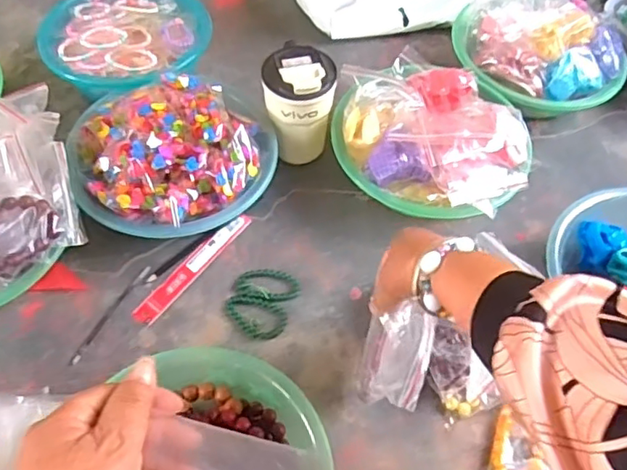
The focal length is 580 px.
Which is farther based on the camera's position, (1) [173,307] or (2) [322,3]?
(2) [322,3]

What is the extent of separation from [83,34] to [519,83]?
1.915 feet

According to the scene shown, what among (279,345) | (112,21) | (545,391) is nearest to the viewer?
(545,391)

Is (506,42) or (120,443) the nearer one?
(120,443)

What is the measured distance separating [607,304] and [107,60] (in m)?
0.65

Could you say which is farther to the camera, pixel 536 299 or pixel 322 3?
pixel 322 3

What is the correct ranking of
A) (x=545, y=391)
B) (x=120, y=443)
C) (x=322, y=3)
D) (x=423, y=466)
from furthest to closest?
(x=322, y=3) > (x=423, y=466) > (x=545, y=391) > (x=120, y=443)

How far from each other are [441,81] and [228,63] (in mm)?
325

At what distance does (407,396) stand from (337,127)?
0.36 metres

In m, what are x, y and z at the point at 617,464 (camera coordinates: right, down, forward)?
(0.149, 0.112, 0.281)

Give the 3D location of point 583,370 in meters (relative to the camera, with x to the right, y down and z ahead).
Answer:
(0.146, 0.074, 0.311)

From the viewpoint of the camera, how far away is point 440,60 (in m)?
0.91

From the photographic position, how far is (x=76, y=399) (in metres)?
0.31

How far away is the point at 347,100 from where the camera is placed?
0.71m

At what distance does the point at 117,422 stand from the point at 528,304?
0.24 meters

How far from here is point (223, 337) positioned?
2.044 ft

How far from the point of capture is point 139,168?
0.61 metres

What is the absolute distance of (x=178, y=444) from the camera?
1.054ft

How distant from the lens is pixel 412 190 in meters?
0.69

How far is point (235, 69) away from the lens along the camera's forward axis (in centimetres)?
84.3

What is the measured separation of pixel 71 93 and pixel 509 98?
0.60 meters

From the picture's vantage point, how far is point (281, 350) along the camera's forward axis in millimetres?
622

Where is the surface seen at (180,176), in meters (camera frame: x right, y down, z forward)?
(-0.148, -0.065, 0.640)
